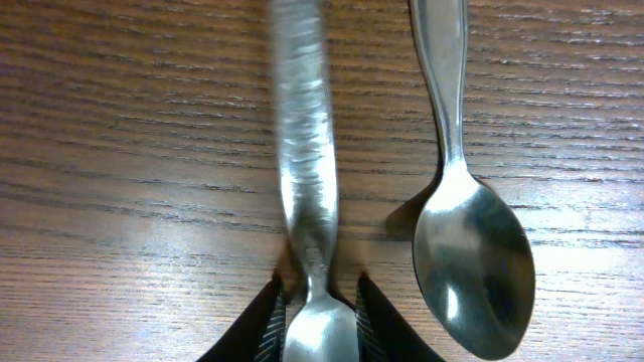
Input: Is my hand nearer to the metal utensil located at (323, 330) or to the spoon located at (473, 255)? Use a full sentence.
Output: The jaws are nearer to one of the metal utensil located at (323, 330) and the spoon located at (473, 255), namely the metal utensil.
